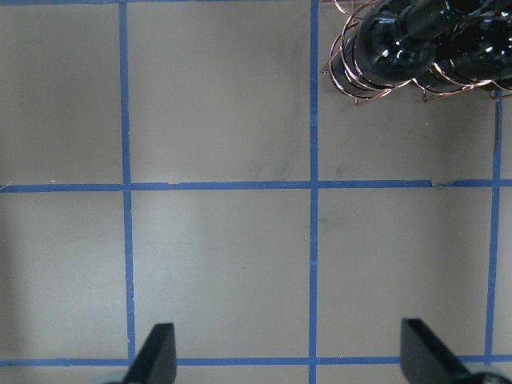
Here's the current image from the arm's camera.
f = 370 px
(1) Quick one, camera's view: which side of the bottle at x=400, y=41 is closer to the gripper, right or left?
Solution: left
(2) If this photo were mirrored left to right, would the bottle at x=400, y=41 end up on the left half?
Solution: yes
